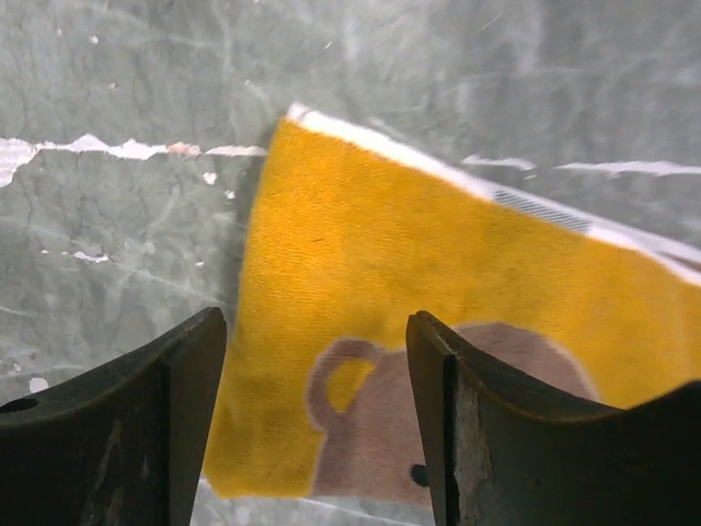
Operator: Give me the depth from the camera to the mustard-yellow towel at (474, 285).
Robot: Approximately 17.7 cm
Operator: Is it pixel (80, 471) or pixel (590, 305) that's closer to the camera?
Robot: Pixel (80, 471)
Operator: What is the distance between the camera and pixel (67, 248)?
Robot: Approximately 15.3 cm
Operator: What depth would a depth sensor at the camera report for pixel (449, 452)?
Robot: Approximately 9.6 cm
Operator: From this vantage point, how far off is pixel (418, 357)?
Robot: Approximately 13.0 cm
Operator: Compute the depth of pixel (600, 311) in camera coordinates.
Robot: Approximately 19.8 cm
